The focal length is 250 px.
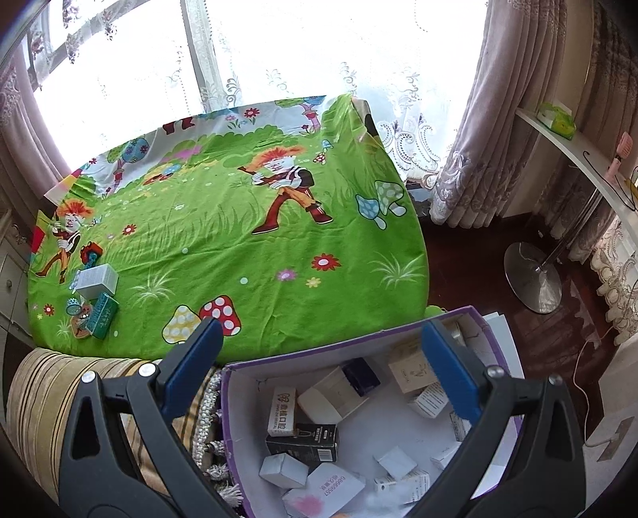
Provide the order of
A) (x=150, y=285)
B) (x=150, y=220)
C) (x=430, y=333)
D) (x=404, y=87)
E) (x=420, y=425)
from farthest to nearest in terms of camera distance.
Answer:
(x=404, y=87), (x=150, y=220), (x=150, y=285), (x=420, y=425), (x=430, y=333)

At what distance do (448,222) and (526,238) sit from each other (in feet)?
1.995

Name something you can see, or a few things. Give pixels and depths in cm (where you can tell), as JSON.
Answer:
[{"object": "black box", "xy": [303, 440], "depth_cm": 21.9}, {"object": "purple bin", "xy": [488, 332], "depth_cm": 23.0}, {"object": "teal box", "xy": [103, 315]}, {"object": "tan box", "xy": [410, 368], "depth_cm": 25.9}, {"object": "white box", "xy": [97, 279]}, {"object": "green cartoon cloth", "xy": [239, 246], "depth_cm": 33.3}]

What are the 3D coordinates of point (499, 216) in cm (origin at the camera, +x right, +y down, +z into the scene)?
(92.4, -16.5, 103.3)

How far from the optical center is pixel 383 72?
1.989 feet

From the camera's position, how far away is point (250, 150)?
1.696 feet

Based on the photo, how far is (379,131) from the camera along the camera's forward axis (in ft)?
2.717

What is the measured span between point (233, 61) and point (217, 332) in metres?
0.734

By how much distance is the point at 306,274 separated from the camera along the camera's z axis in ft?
0.998

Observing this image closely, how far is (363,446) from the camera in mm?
244

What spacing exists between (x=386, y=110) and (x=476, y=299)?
83.1 centimetres

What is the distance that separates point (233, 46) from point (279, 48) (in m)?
0.133

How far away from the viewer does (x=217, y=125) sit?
0.565m

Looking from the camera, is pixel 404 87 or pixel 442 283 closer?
pixel 404 87

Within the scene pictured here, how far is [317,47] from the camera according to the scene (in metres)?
0.526

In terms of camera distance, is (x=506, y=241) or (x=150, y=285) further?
(x=506, y=241)

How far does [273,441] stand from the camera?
0.723ft

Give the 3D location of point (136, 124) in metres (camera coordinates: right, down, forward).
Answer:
(-0.629, -0.418, 0.571)
